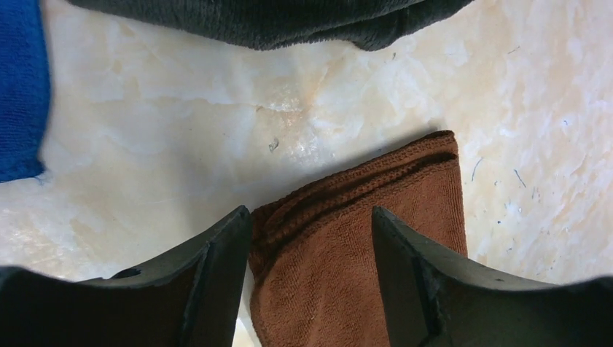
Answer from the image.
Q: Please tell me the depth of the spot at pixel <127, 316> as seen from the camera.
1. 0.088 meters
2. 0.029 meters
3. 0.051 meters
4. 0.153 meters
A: 3
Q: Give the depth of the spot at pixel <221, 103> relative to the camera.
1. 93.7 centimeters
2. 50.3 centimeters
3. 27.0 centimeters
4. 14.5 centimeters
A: 4
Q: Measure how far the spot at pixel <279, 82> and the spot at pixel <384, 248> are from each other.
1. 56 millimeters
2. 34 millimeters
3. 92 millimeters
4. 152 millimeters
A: 3
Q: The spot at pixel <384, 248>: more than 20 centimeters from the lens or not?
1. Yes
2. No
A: 2
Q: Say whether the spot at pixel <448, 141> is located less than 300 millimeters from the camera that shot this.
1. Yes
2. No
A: 1
